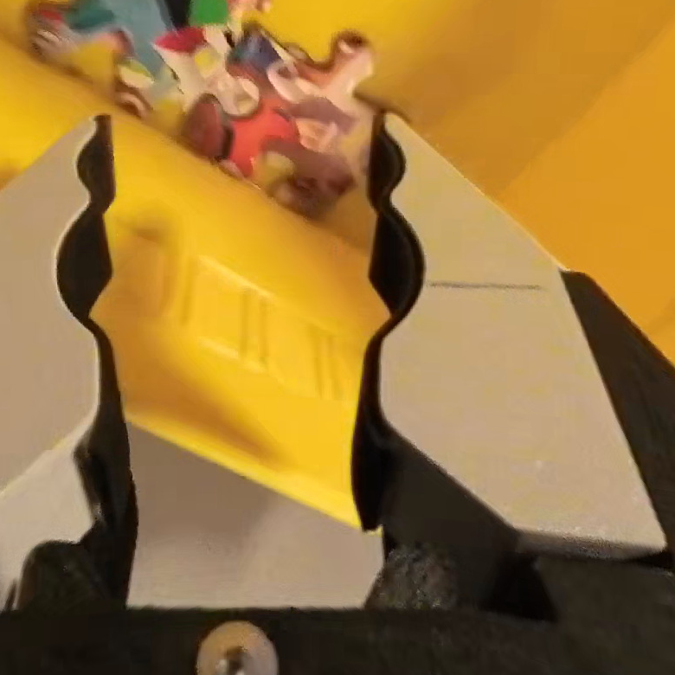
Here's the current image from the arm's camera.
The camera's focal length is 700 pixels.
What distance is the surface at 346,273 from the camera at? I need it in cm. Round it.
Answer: 22cm
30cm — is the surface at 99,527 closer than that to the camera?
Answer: yes
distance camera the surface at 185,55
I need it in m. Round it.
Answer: 0.18m
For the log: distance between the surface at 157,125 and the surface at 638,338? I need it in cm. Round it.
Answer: 15cm
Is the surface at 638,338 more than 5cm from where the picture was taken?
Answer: yes
